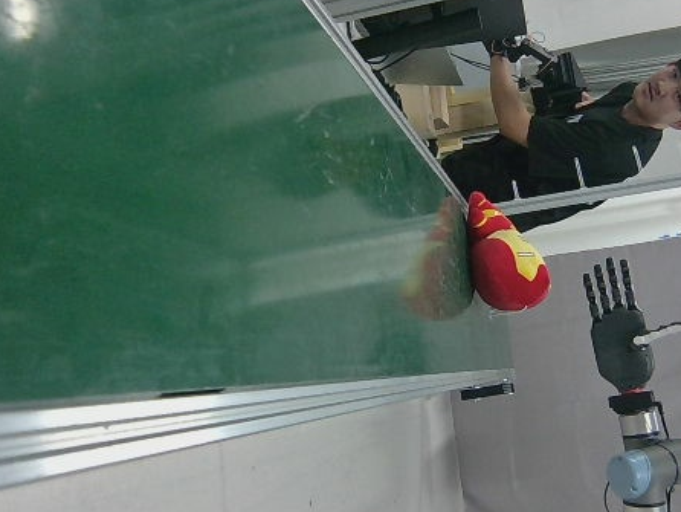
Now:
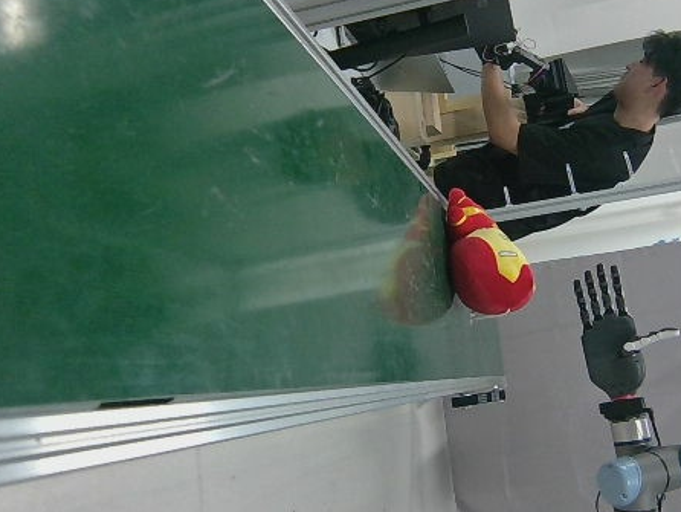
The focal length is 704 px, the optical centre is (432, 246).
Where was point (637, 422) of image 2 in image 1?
[646, 416]
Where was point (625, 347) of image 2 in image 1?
[634, 341]
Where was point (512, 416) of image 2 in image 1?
[519, 408]
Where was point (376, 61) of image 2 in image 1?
[387, 54]
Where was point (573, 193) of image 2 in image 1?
[582, 187]
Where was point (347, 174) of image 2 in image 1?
[372, 167]
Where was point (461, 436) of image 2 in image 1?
[468, 428]
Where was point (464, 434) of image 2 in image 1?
[471, 426]
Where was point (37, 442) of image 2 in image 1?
[107, 431]
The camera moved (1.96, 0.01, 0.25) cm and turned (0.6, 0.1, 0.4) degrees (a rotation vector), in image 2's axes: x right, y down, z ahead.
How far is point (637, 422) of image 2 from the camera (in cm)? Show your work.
Same point in image 1: (646, 416)
Lens distortion: small
Without the rotation = (646, 416) rotated by (-0.6, -0.1, -0.4) degrees = (646, 422)
Shift in x = 646 − 637 = 9 px, too small to triangulate
Depth ≈ 135.7 cm
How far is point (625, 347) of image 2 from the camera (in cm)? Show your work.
Same point in image 1: (634, 341)
Lens distortion: small
Without the rotation = (634, 341) rotated by (-0.6, -0.1, -0.4) degrees = (634, 347)
Shift in x = 634 − 625 = 9 px, too small to triangulate
Depth ≈ 137.5 cm
